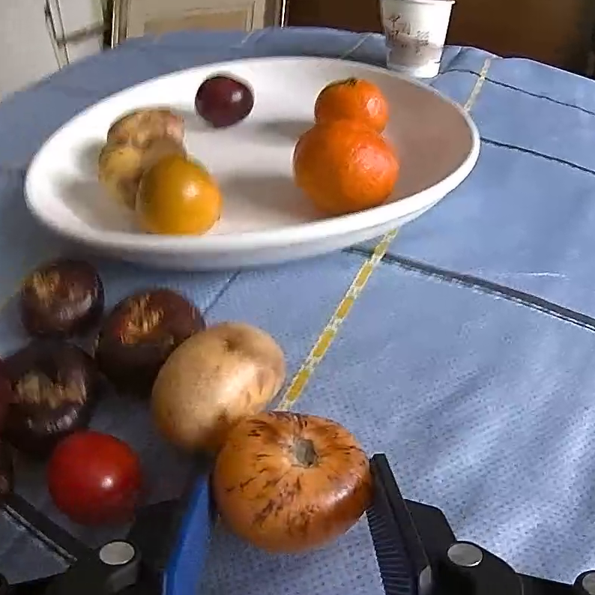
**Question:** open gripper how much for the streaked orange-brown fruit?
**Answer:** 3.9 cm

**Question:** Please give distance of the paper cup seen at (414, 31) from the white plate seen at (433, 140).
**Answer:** 20.6 cm

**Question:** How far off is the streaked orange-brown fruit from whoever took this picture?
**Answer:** 10.4 cm

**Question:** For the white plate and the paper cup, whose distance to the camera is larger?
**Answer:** The paper cup

